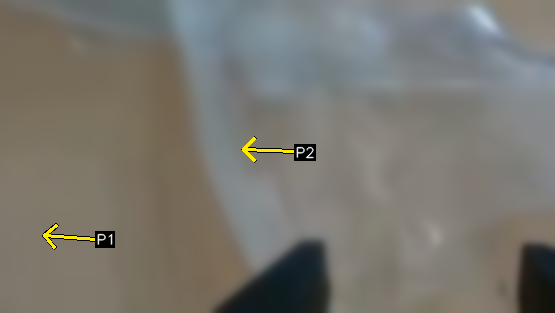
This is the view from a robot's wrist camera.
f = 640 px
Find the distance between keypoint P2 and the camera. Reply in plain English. Depth: 24.8 centimetres.
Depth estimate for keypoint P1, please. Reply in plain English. Its depth is about 21.6 centimetres.
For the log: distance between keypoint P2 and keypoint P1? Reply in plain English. Looks like 7.4 centimetres.
